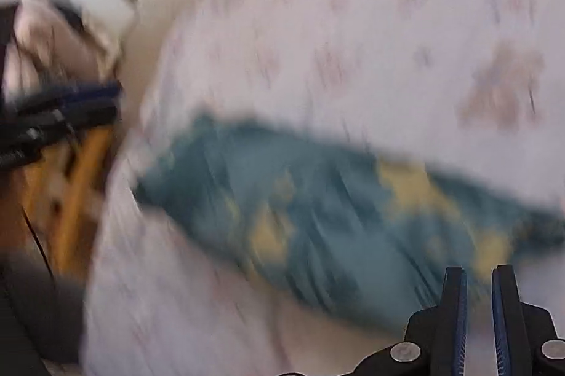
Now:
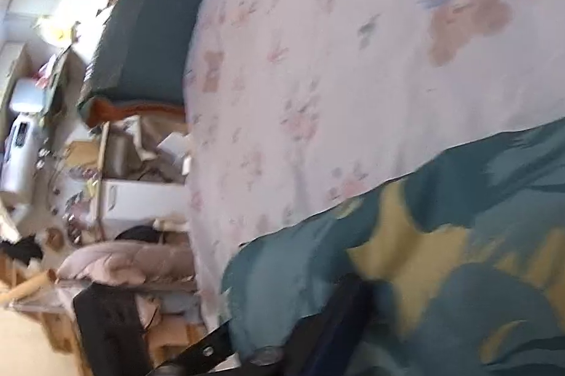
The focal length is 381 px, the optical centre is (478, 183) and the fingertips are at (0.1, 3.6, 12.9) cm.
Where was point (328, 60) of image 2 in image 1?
[381, 52]
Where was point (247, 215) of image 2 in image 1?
[233, 98]
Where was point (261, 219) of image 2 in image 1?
[250, 112]
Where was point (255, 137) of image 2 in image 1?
[277, 46]
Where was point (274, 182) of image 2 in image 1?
[278, 94]
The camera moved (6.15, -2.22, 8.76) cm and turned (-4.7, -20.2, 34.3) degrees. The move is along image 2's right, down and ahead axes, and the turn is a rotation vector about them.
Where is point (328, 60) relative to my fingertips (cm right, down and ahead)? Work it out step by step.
Same point in image 1: (381, 52)
Lens distortion: noticeable, but triangulation still works here
Without the rotation = (381, 52) rotated by (4.7, 20.2, -34.3) degrees = (445, 64)
Parallax in x = 445 - 328 = 117 px
Pixels from centre = 445 - 478 = -33 px
Depth = (focal length * move right - pixels from centre * move ahead) / parallax = (381 * 6.15 - (-33) * 8.76) / 117 = (2343.15 - (-289.08)) / 117 = 2632.23 / 117 = 22.5 cm
Right of the camera ~ -9.7 cm
Down from the camera ~ -8.0 cm
Offset = (right, down, depth) - fingertips = (-9.7, -8.0, 22.5) - (0.1, 3.6, 12.9) = (-9.8, -11.6, 9.6) cm
Between the fingers? no
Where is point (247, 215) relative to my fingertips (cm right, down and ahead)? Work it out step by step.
Same point in image 1: (233, 98)
Lens distortion: too large to triangulate
Depth by eye ~ 28.5 cm
Right of the camera ~ -20.0 cm
Down from the camera ~ 2.8 cm
Offset = (right, down, depth) - fingertips = (-20.0, 2.8, 28.5) - (0.1, 3.6, 12.9) = (-20.1, -0.8, 15.6) cm
Between the fingers? no
